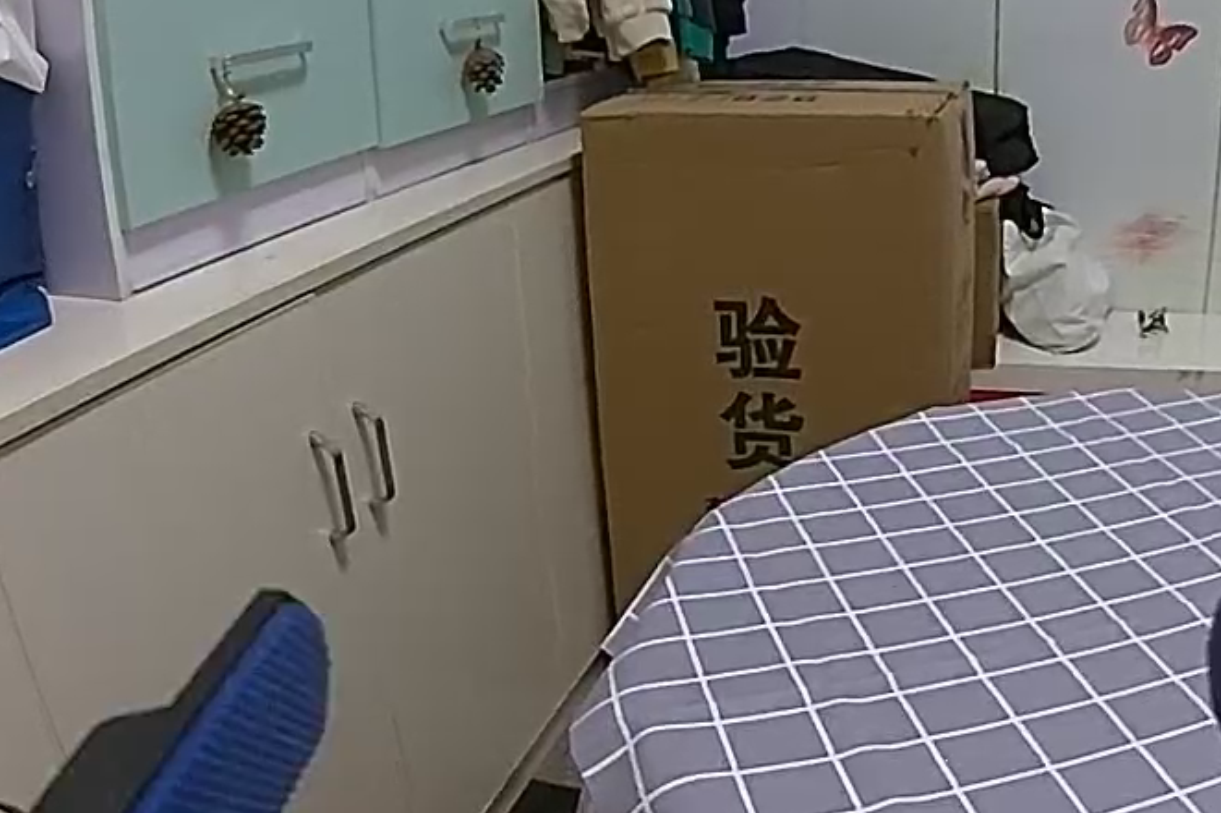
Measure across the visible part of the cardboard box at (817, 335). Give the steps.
True size ~ 46.4 cm
Opposite edges: (593, 349), (971, 327)
Apparent size = sqrt((971 - 593)**2 + (349 - 327)**2) = 379 px
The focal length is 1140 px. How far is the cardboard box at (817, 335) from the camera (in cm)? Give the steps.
Distance from the camera = focal length * true size / apparent size = 1140 * 46.4 / 379 = 139.6 cm
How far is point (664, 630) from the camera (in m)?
0.505
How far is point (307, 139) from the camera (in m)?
1.023
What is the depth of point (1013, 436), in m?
0.704
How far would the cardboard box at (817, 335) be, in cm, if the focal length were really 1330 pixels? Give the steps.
Distance from the camera = focal length * true size / apparent size = 1330 * 46.4 / 379 = 162.8 cm
